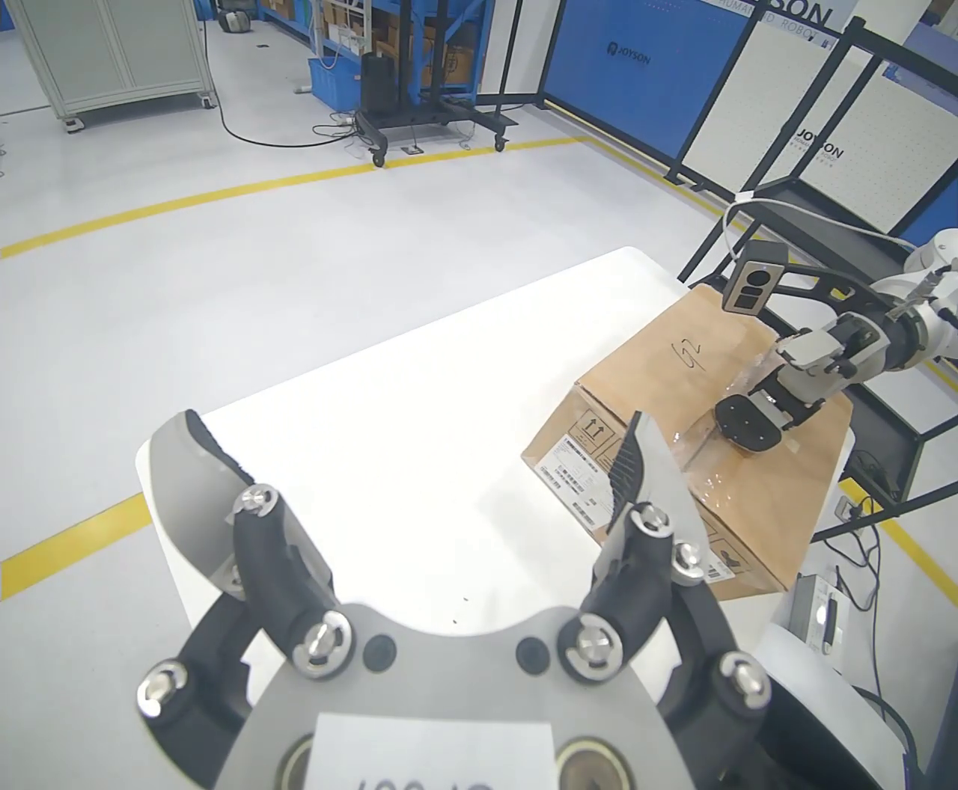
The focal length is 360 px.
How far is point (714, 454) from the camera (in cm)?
32.1
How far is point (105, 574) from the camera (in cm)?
81.9
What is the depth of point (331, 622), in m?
0.059
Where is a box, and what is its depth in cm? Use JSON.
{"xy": [760, 506], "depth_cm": 29.9}
